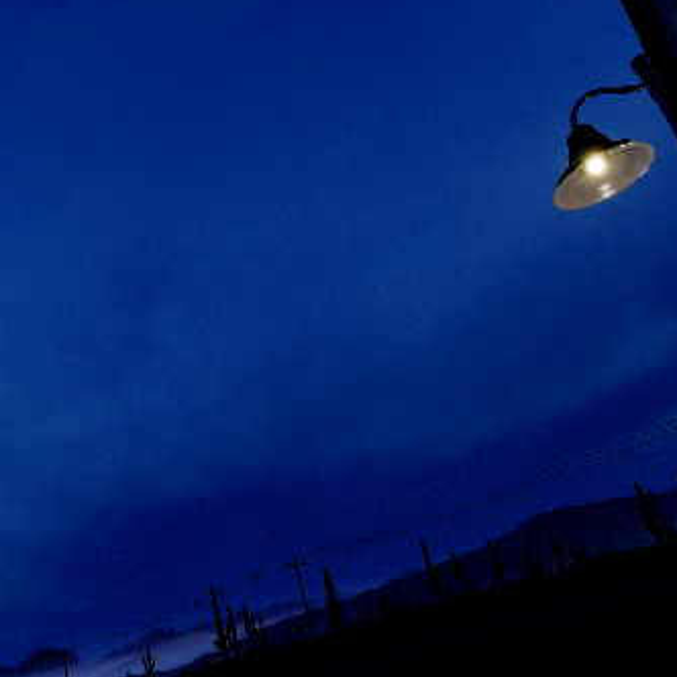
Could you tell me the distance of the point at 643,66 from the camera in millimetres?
5208

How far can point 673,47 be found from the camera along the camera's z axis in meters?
3.65

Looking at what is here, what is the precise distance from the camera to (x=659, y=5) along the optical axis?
321 cm

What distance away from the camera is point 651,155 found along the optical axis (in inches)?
132
